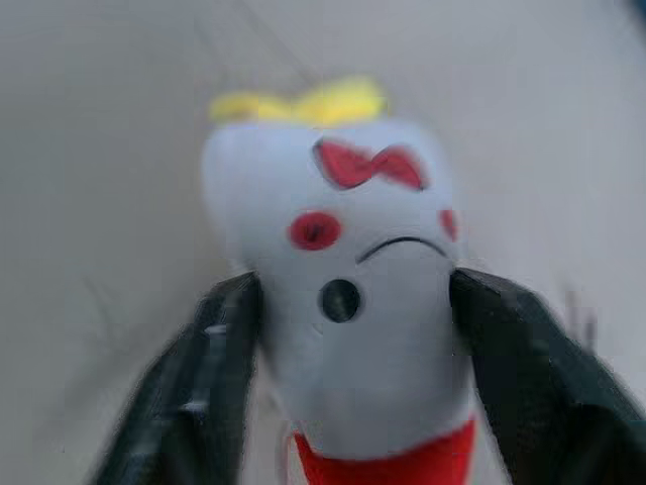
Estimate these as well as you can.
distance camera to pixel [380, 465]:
9 centimetres
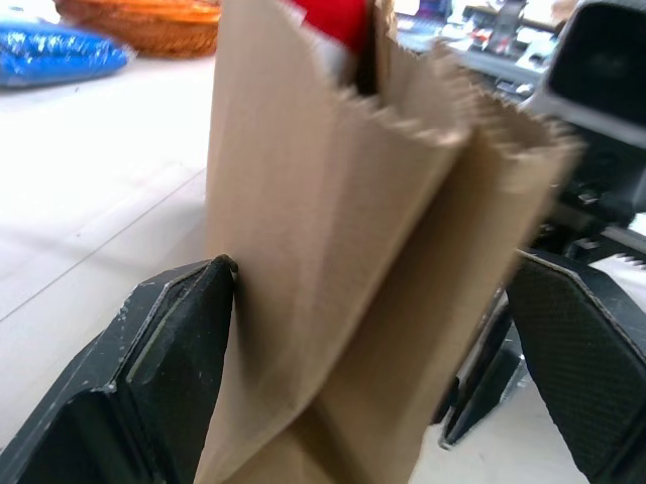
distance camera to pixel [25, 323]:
17 centimetres
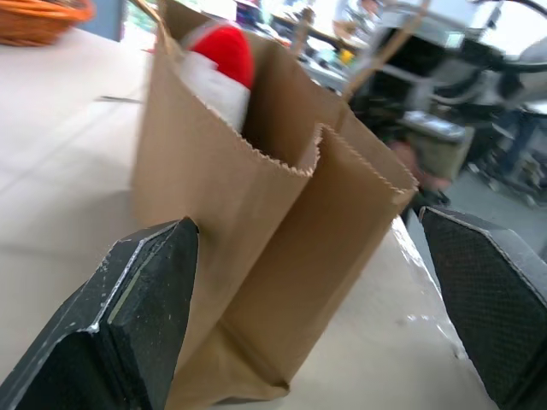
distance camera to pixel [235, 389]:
17 centimetres
